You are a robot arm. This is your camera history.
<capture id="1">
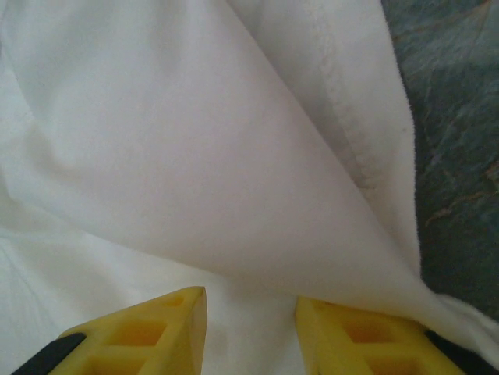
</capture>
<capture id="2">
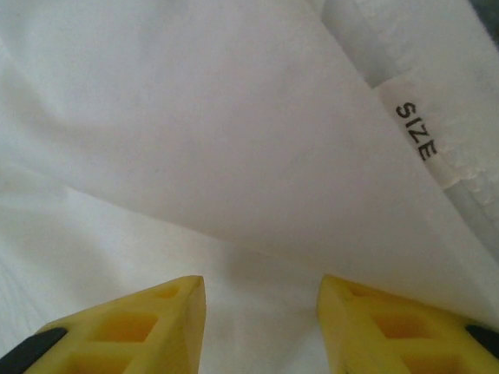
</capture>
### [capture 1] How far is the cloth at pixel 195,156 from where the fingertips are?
The fingertips are 1.9 inches from the cloth at pixel 195,156.

